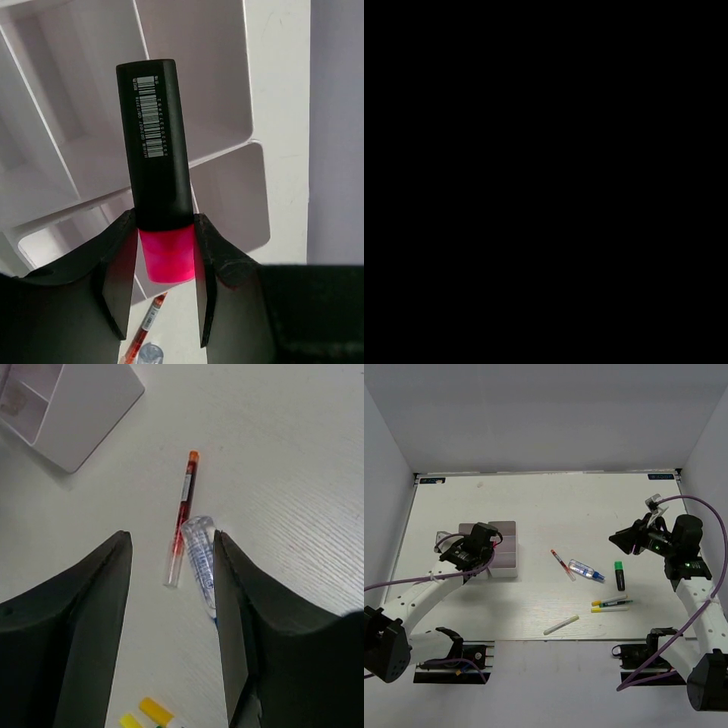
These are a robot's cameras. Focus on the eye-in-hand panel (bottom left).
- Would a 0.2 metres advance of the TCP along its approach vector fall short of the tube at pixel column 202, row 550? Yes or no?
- no
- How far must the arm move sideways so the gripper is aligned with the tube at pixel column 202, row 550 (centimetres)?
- right: 1.7 centimetres
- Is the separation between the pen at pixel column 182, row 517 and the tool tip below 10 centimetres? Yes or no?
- no
